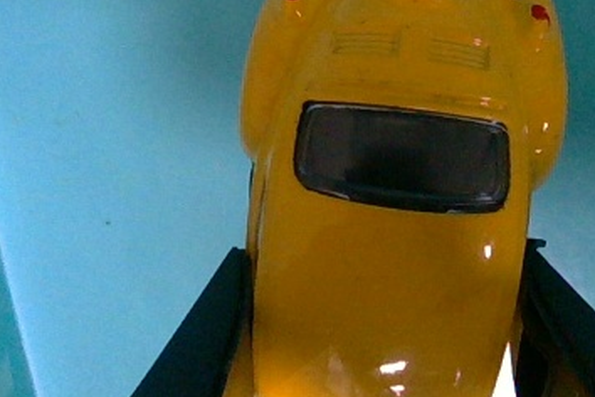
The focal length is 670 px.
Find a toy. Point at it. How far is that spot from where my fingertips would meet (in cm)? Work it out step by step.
Where the fingertips would meet: pixel (365, 255), depth ≈ 10.2 cm
Toy: pixel (402, 105), depth ≈ 8.0 cm
Forward = object depth - fingertip depth = 8.0 - 10.2 = -2.2 cm
Right of the fingertips ≈ 0.2 cm
Down from the fingertips ≈ -2.2 cm
Total distance = sqrt(forward^2 + right^2 + down^2) = sqrt((-2.2)^2 + 0.2^2 + (-2.2)^2) = 3.1 cm
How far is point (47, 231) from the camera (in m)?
0.160
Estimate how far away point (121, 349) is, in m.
0.162
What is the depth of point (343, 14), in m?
0.086
